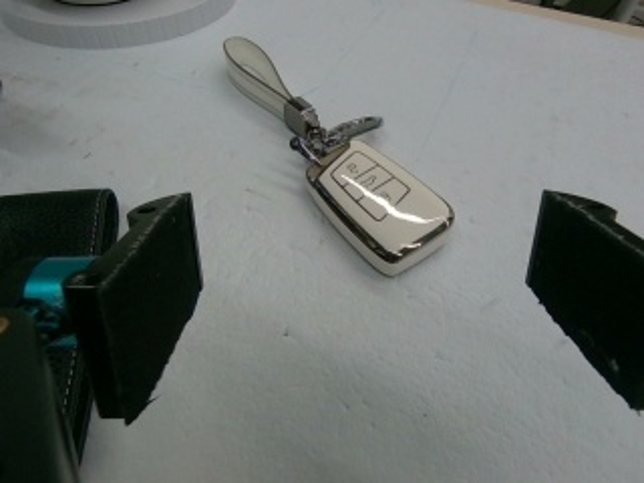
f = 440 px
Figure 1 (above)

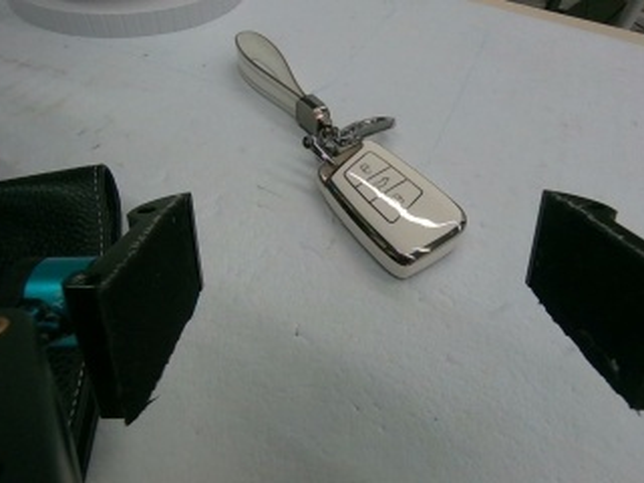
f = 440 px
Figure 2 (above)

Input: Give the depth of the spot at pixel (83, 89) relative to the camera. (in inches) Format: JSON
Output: {"result_in": 9.5}
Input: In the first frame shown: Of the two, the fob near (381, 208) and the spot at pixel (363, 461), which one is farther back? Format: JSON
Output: {"result": "fob near (381, 208)"}
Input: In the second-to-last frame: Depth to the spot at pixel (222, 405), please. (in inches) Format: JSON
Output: {"result_in": 5.4}
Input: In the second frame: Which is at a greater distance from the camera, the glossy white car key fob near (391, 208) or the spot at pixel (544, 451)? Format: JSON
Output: {"result": "glossy white car key fob near (391, 208)"}
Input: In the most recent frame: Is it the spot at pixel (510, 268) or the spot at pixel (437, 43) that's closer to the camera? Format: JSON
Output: {"result": "spot at pixel (510, 268)"}
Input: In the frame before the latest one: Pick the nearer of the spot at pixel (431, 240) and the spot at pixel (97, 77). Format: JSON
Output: {"result": "spot at pixel (431, 240)"}
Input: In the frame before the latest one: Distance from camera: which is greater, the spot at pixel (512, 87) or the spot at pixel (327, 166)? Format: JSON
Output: {"result": "spot at pixel (512, 87)"}
